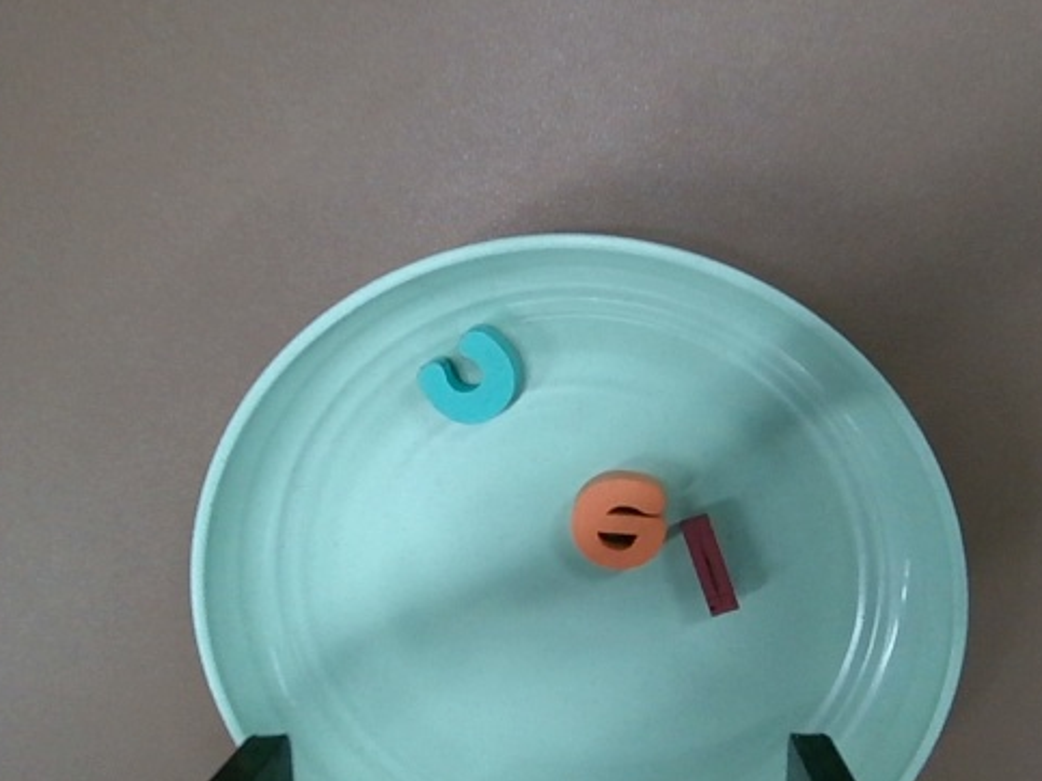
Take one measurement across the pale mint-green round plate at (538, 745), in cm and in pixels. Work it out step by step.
Real span ~ 19.4 cm
Opposite edges: (193, 587), (965, 587)
Span in pixels = 965 - 193 = 772 px
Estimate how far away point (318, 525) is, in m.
0.23
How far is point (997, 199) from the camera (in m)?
0.20
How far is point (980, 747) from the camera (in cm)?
24.2
